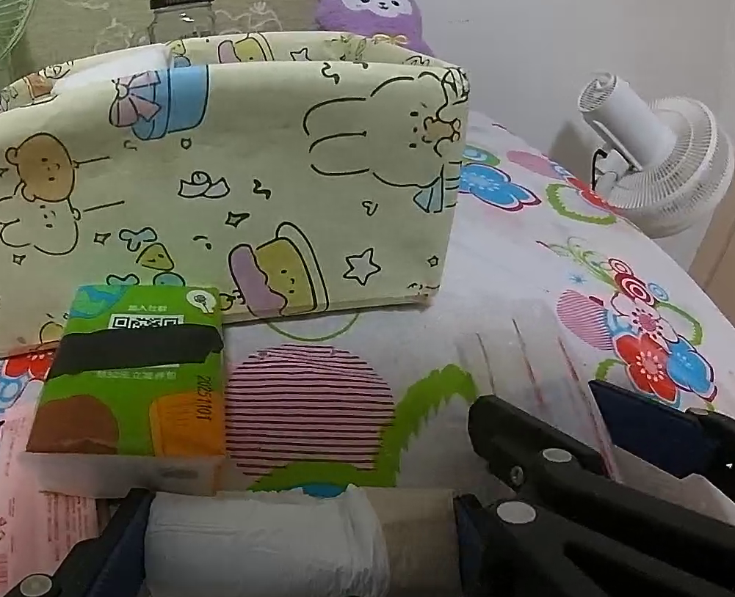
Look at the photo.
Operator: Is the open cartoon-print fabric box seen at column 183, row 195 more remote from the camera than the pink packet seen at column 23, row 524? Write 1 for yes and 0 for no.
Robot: 1
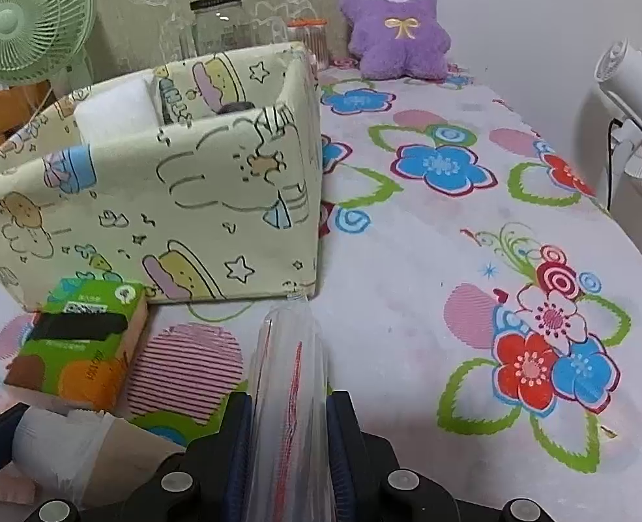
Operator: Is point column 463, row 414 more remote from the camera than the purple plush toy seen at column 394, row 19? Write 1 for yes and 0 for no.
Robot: 0
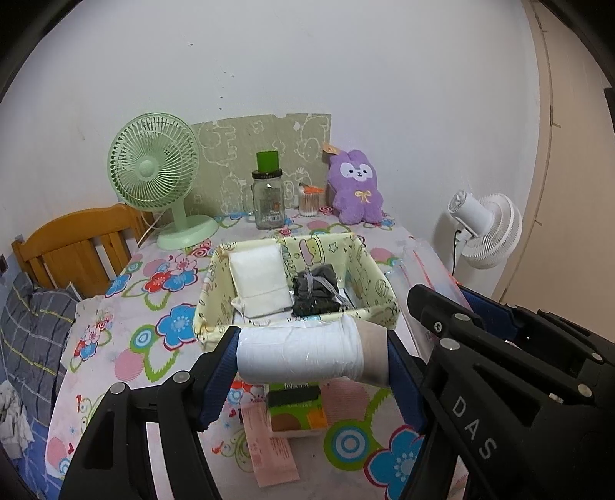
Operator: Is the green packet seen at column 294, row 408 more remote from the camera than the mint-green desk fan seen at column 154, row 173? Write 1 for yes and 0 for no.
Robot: 0
